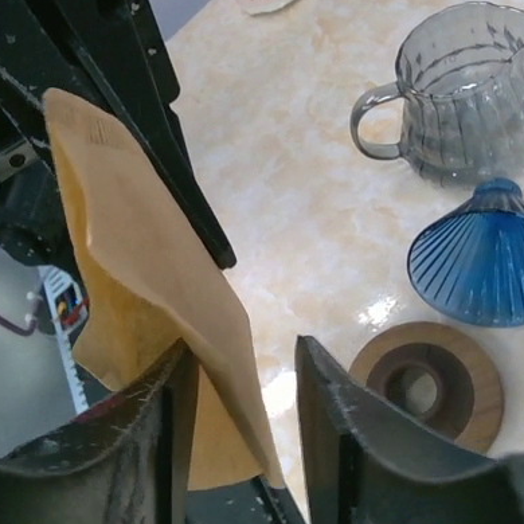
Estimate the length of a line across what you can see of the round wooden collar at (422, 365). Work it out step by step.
Real size ≈ 9.2 cm
Endpoints: (377, 336), (502, 416)
Size in pixels = sqrt((502 - 377)^2 + (416 - 336)^2) = 148 px
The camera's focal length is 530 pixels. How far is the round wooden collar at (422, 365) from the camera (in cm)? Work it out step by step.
Distance from the camera = focal length * real size / size in pixels = 530 * 9.2 / 148 = 32.9 cm
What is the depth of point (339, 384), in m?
0.105
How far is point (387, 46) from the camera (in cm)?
49.0
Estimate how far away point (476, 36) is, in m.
0.355
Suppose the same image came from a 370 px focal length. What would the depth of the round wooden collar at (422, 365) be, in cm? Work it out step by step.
Distance from the camera = focal length * real size / size in pixels = 370 * 9.2 / 148 = 23.0 cm
